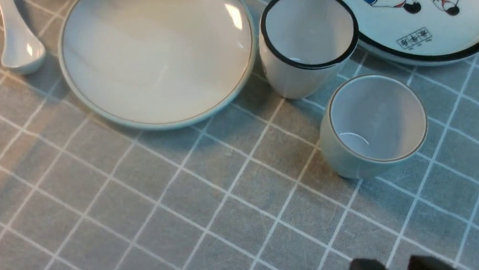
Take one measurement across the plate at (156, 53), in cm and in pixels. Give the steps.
Actual span ≈ 17.3 cm
Edges: (60, 64), (253, 64)
Span in the image = 253 − 60 = 193 px
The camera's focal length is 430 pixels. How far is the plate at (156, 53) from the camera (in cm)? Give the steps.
Distance = focal length × actual span ÷ span in the image = 430 × 17.3 ÷ 193 = 38.5 cm
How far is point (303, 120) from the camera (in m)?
0.40
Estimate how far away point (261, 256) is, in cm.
35.8
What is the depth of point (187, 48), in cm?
41.0
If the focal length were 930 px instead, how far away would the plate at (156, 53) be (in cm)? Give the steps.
Distance = focal length × actual span ÷ span in the image = 930 × 17.3 ÷ 193 = 83.4 cm
